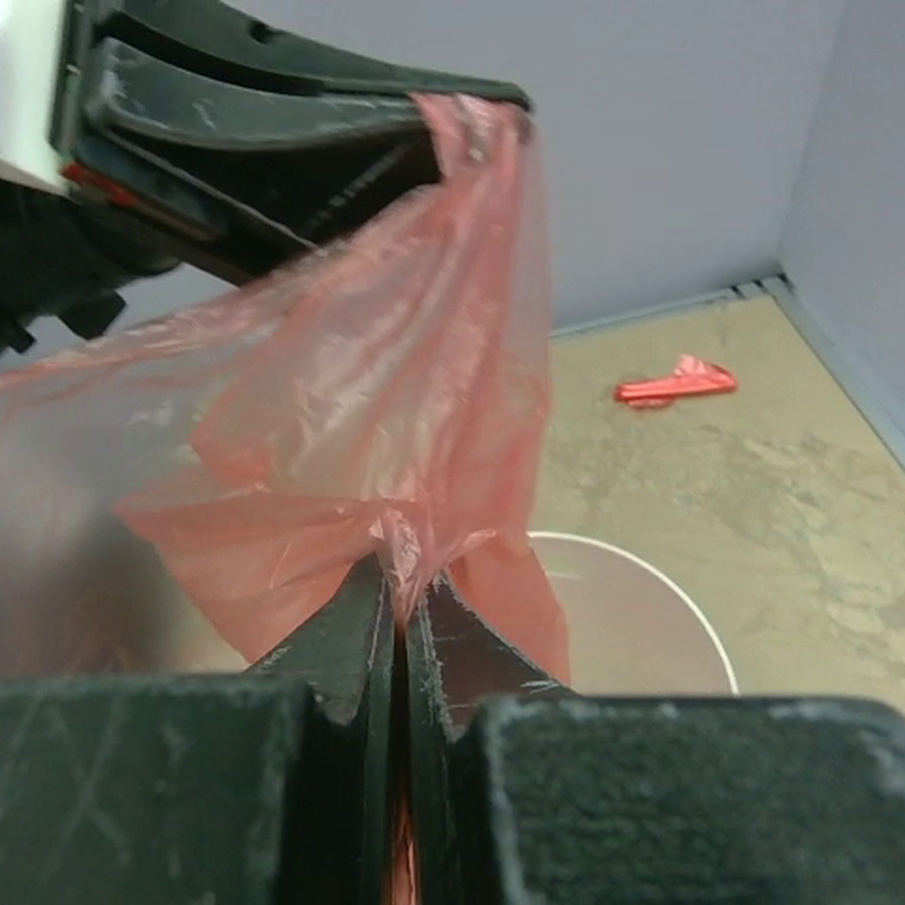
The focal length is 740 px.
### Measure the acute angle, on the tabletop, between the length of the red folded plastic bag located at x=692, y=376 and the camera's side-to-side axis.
Roughly 6°.

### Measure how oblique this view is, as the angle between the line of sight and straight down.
Roughly 40°.

